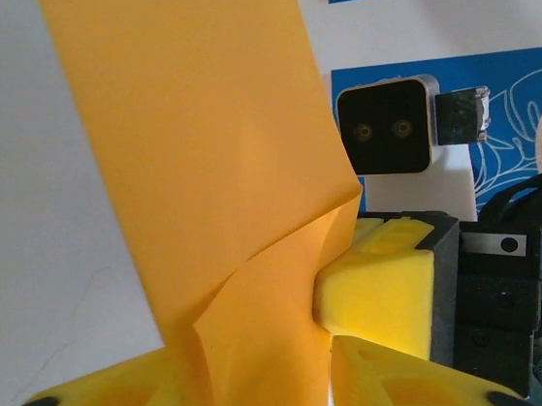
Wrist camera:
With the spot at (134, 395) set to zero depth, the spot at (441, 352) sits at 5.3 cm.
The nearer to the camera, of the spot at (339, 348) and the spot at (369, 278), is the spot at (339, 348).
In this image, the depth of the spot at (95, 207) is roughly 26.2 cm.
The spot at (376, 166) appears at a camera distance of 18.2 cm.
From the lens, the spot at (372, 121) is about 17.8 cm away.
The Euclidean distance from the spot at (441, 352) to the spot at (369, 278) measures 4.1 cm.
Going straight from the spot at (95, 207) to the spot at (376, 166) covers 19.1 cm.
